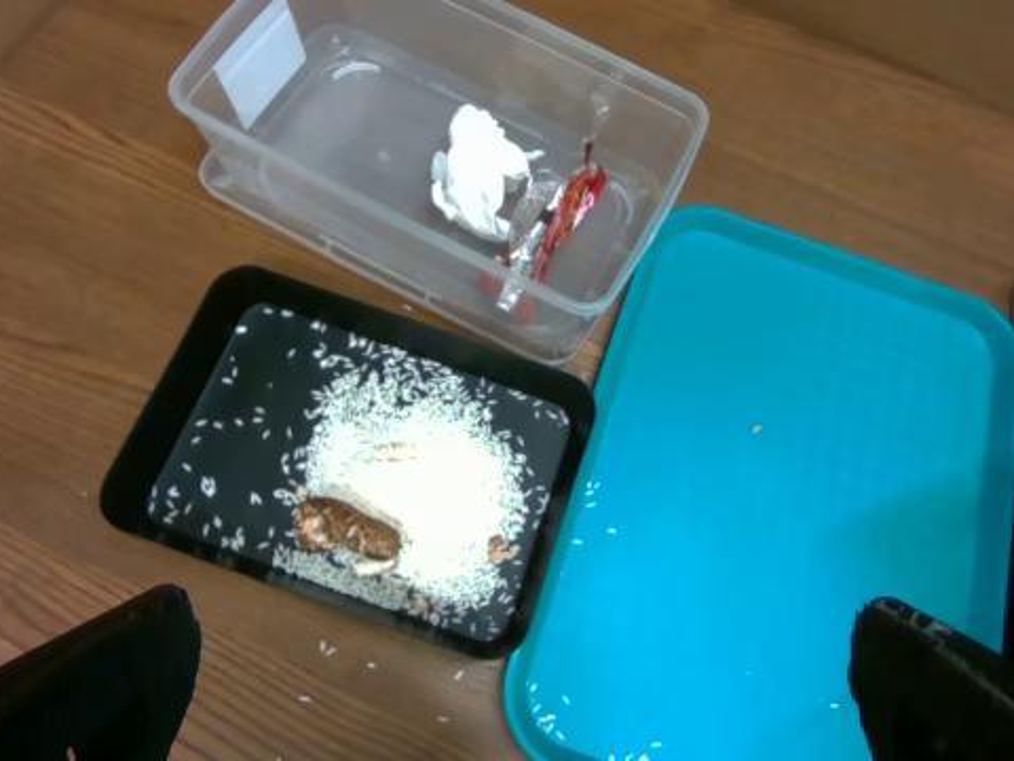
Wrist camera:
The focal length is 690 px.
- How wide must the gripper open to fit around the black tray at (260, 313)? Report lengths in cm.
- Around 19.3 cm
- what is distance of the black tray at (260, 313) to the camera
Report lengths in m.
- Around 0.481 m
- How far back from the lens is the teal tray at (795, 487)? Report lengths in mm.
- Around 479 mm
